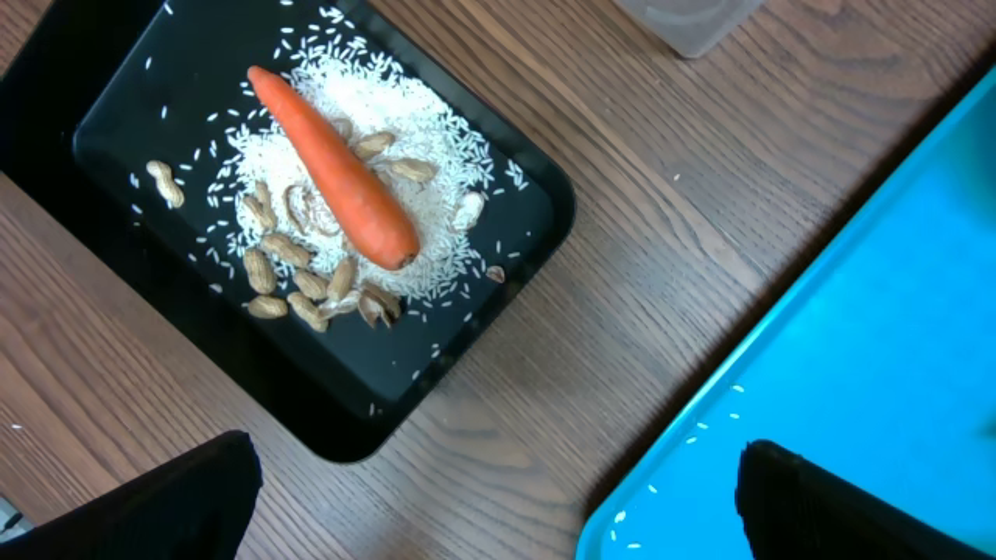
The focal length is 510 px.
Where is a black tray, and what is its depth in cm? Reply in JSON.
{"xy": [108, 94], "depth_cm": 28.4}
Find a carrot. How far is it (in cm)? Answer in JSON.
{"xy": [336, 164], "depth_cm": 24.4}
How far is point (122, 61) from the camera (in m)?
0.28
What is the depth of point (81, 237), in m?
0.26
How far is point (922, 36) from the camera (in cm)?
24.3
